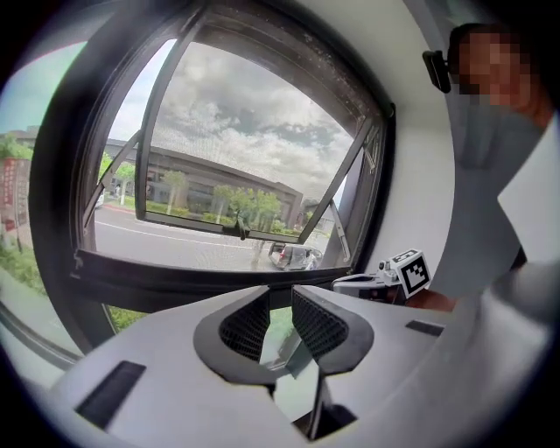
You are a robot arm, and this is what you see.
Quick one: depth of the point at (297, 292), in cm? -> about 9 cm
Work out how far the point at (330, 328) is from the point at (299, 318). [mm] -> about 34 mm
